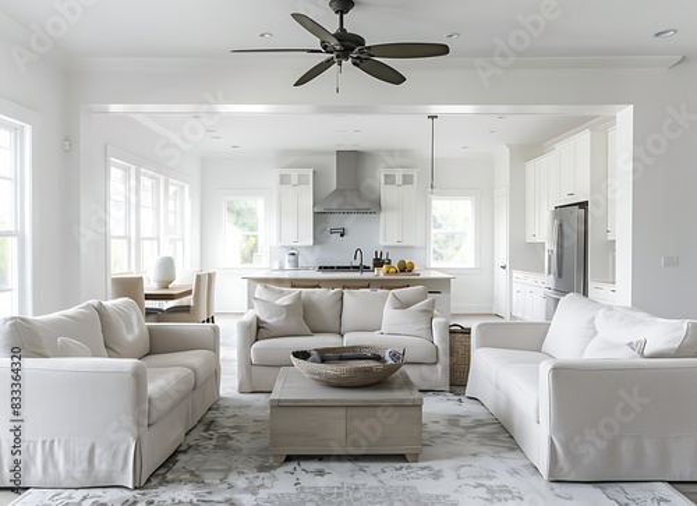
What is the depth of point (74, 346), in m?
2.85
